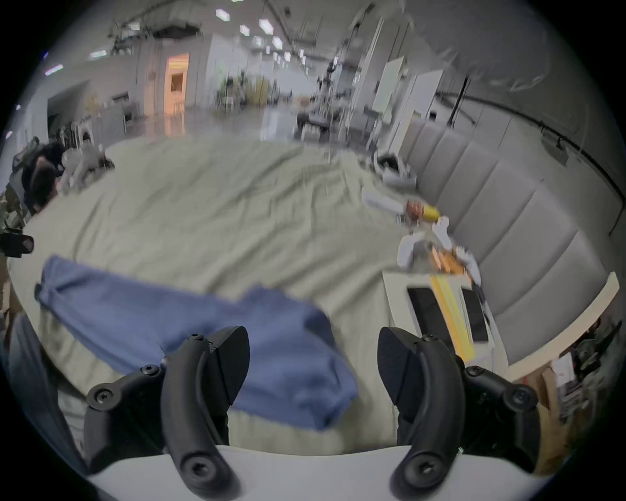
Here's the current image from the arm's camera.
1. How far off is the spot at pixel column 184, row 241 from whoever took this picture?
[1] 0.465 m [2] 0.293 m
2
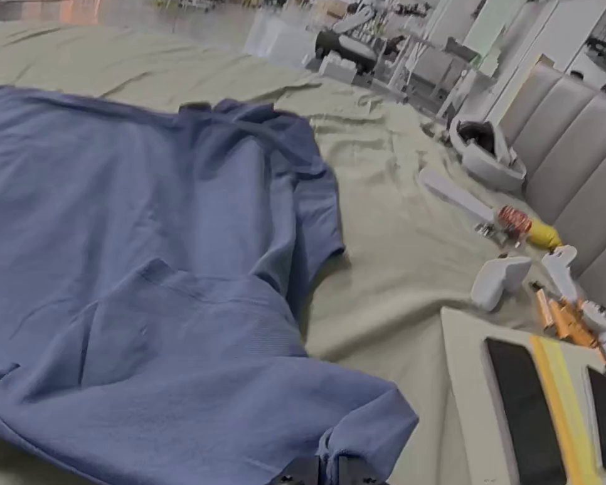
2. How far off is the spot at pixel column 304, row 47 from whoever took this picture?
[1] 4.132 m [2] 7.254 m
1
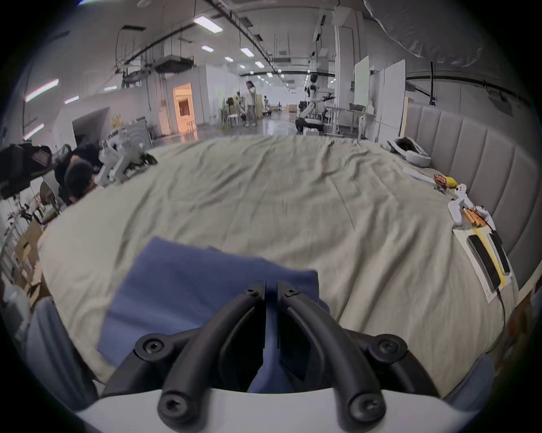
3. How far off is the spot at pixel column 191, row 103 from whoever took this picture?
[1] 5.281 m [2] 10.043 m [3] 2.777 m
1
